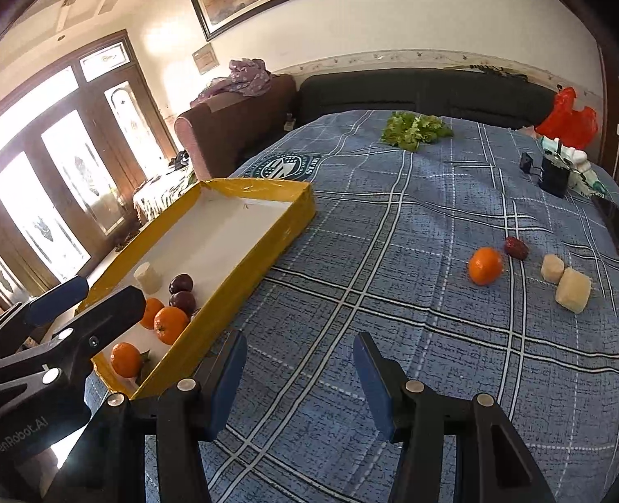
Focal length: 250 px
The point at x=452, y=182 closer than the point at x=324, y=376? no
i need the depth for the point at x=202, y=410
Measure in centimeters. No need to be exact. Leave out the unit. 6
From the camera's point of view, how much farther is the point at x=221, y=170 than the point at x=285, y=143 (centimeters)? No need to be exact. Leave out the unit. 82
